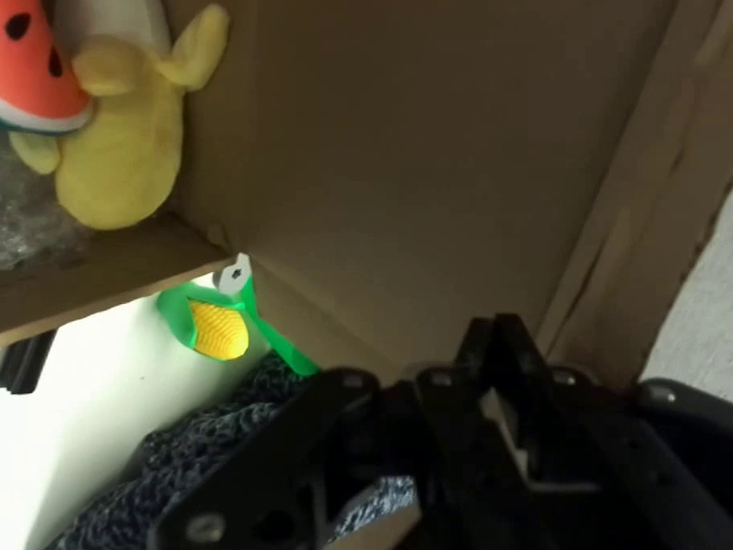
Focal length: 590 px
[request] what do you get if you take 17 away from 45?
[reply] 45 minus 17 is 28.
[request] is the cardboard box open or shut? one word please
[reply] open
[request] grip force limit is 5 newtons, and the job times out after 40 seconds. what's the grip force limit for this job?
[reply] the grip force limit is 5 newtons.
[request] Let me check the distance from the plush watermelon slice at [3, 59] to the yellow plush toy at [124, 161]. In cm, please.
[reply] about 6.0 centimetres
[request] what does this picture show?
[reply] a black gripper is in front of an open cardboard box, with soft toys, a green and yellow item and some dark speckled fabric nearby.
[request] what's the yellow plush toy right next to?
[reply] it's next to the red watermelon slice toy.
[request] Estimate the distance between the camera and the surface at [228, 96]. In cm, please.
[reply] about 27.1 centimetres
